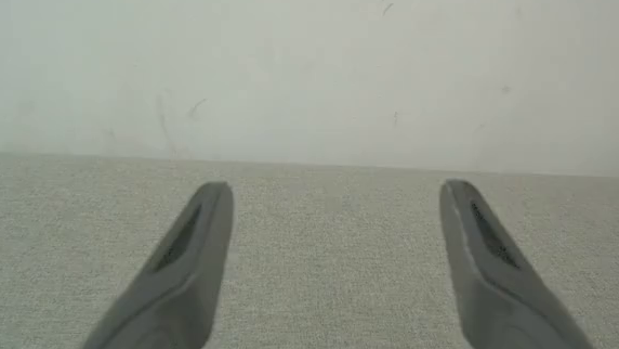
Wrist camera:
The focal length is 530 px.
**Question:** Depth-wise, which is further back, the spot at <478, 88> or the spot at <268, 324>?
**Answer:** the spot at <478, 88>

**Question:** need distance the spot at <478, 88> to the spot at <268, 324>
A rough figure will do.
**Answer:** about 0.41 meters

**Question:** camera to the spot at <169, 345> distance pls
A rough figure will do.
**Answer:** about 0.08 meters

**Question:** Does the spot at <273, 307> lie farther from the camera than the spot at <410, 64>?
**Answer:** no

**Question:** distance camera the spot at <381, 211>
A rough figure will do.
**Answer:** about 0.39 meters

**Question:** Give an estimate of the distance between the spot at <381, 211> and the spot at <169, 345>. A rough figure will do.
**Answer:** about 0.32 meters

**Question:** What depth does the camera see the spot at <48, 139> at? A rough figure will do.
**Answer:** about 0.61 meters

